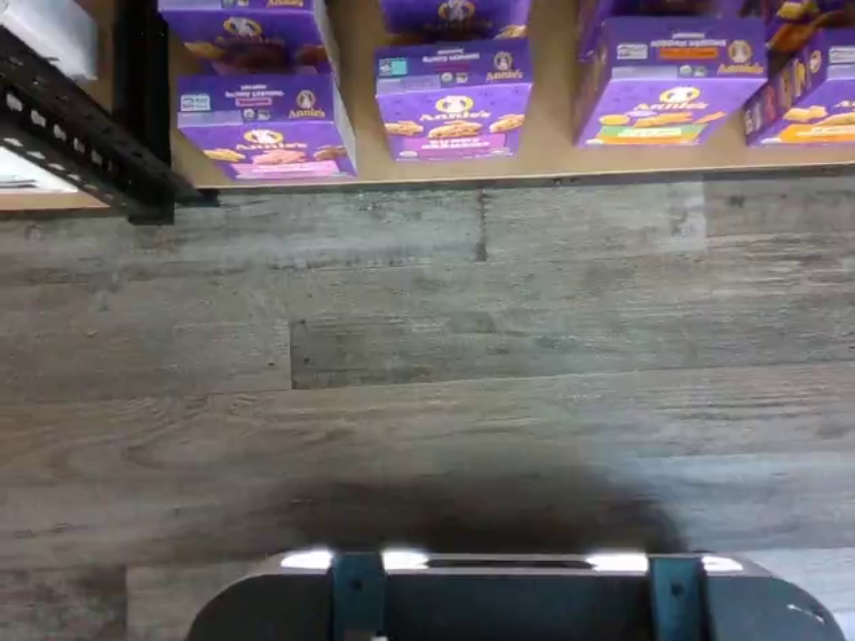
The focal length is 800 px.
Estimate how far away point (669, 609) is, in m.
0.590
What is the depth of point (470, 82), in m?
0.710
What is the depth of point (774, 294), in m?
0.955
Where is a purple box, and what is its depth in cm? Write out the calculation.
Pixel: (452, 100)
Endpoints: (380, 106), (529, 95)
Apparent size = sqrt((529 - 380)^2 + (106 - 95)^2) = 149 px
True size: about 13.6 cm
Depth = focal length * true size / apparent size = 800 * 13.6 / 149 = 73.0 cm
